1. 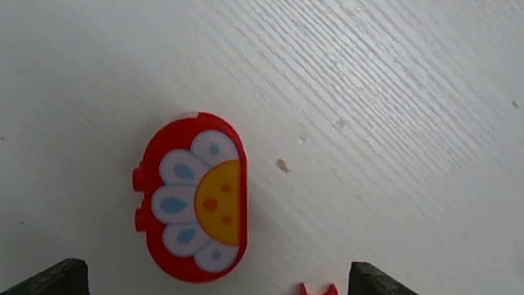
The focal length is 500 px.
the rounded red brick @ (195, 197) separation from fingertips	4 cm
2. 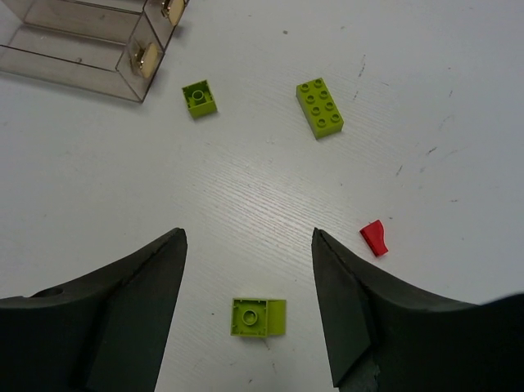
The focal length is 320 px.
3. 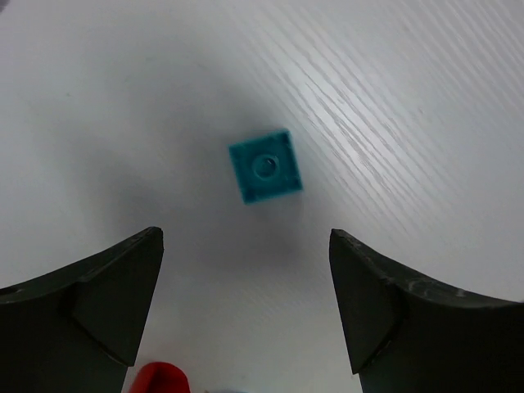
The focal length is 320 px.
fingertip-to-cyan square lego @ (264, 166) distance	5 cm
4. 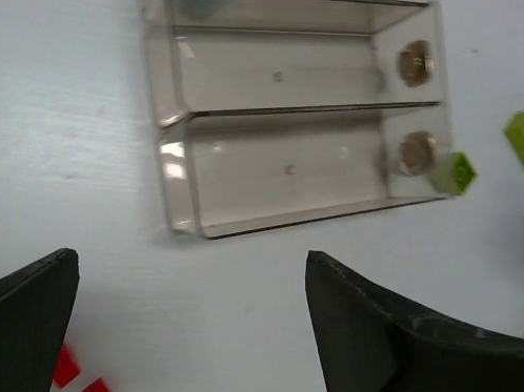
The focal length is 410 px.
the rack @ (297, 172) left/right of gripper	right
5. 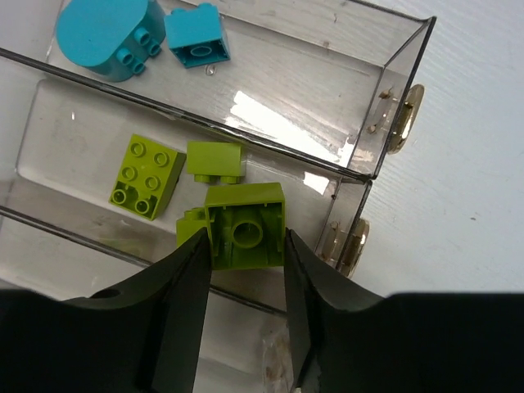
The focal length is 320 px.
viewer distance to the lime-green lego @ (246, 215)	14 cm
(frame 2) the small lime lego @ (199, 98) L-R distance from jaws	left: 7 cm
